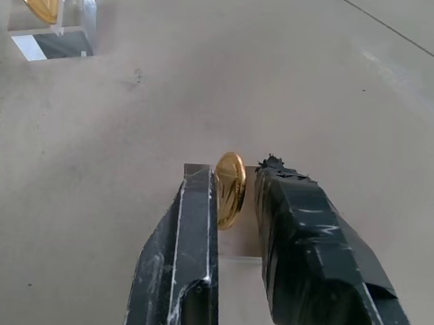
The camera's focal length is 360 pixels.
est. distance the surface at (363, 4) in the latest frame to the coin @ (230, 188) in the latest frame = 0.144 m.
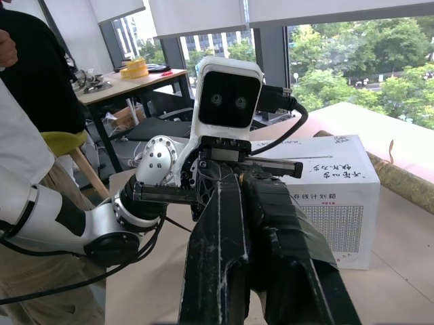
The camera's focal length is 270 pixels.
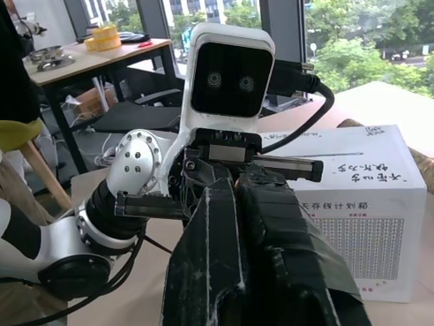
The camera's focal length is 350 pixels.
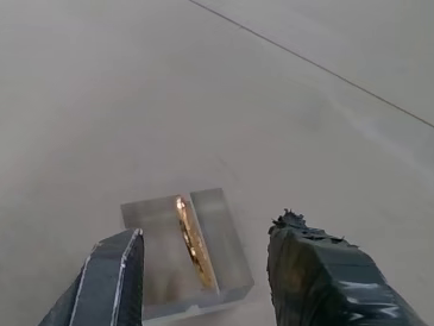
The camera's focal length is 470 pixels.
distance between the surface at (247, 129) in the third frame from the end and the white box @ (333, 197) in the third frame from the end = 0.157 m.
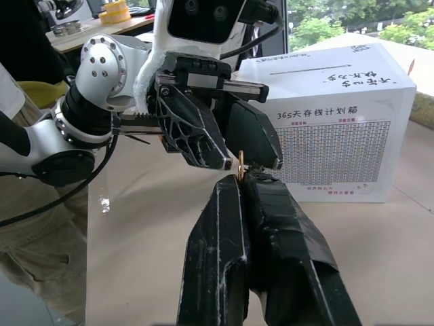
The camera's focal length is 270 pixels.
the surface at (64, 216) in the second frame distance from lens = 0.306 m.
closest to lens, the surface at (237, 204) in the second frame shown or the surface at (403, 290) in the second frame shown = The surface at (237, 204) in the second frame shown.
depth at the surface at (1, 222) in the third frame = 0.289 m.
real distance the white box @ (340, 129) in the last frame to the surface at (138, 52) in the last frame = 0.194 m.
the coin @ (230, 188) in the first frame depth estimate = 0.100 m.
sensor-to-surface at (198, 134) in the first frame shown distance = 0.147 m.
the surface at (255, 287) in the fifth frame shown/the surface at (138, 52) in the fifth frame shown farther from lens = The surface at (138, 52) in the fifth frame shown.
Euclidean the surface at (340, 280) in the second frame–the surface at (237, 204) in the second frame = 0.029 m.
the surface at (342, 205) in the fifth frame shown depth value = 0.302 m.
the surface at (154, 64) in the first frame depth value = 0.162 m.
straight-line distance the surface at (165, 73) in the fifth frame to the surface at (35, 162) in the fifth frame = 0.208 m.
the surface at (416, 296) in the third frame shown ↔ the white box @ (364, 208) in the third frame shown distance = 0.127 m.
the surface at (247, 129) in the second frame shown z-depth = 0.199 m.
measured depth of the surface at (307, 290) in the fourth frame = 0.077 m.
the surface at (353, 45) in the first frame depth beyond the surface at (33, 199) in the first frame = 0.039 m.
